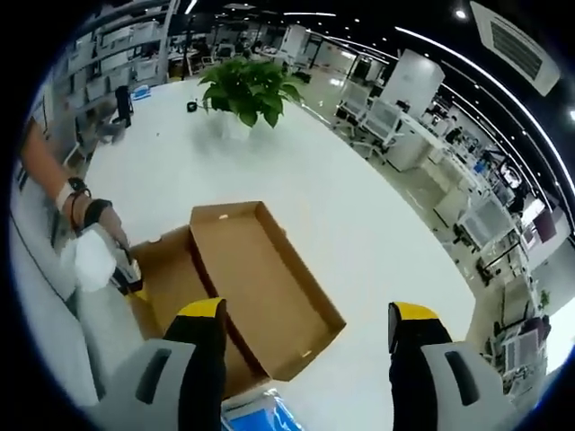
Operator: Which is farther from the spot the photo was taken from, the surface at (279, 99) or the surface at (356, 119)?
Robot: The surface at (356, 119)
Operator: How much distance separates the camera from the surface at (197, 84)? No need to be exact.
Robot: 40 inches
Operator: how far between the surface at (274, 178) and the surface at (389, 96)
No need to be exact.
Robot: 204 inches
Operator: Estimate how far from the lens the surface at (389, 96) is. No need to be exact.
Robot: 153 inches
